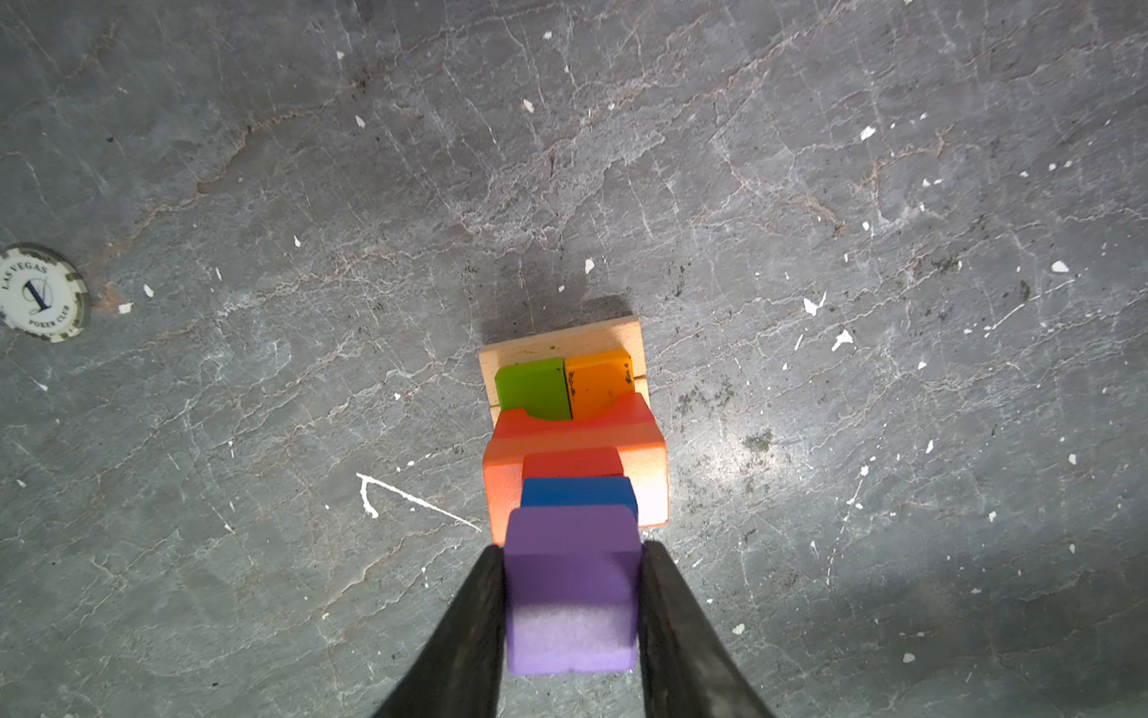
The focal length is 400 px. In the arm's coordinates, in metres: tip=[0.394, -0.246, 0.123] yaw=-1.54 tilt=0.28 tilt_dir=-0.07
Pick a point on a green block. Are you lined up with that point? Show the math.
Green block: at (528, 385)
Spot straight below the gripper: (569, 573)
Error right in the picture ~ -0.015 m
Error up in the picture ~ 0.018 m
Picture right, in the arm's axes = (cos(yaw), sin(yaw)) = (cos(-1.54), sin(-1.54)) = (0.031, -1.000)
Picture up, in the arm's axes = (-sin(yaw), cos(yaw)) = (1.000, 0.031)
Move = error right * picture right + error up * picture up = -0.015 * (0.031, -1.000) + 0.018 * (1.000, 0.031) = (0.018, 0.016) m
New position = tip + move = (0.394, -0.246) + (0.018, 0.016) = (0.412, -0.230) m
Length of the move = sqrt(0.018**2 + 0.016**2) = 0.024 m
Lined up (within 0.02 m)? 0.024 >= 0.02, so no
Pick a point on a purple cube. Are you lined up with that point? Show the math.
Purple cube: at (571, 554)
Spot straight below the gripper: (569, 573)
Error right in the picture ~ -0.001 m
Error up in the picture ~ 0.011 m
Picture right, in the arm's axes = (cos(yaw), sin(yaw)) = (cos(-1.54), sin(-1.54)) = (0.031, -1.000)
Picture up, in the arm's axes = (-sin(yaw), cos(yaw)) = (1.000, 0.031)
Move = error right * picture right + error up * picture up = -0.001 * (0.031, -1.000) + 0.011 * (1.000, 0.031) = (0.011, 0.001) m
New position = tip + move = (0.394, -0.246) + (0.011, 0.001) = (0.405, -0.245) m
Length of the move = sqrt(0.011**2 + 0.001**2) = 0.011 m
Lined up (within 0.02 m)? 0.011 < 0.02, so yes
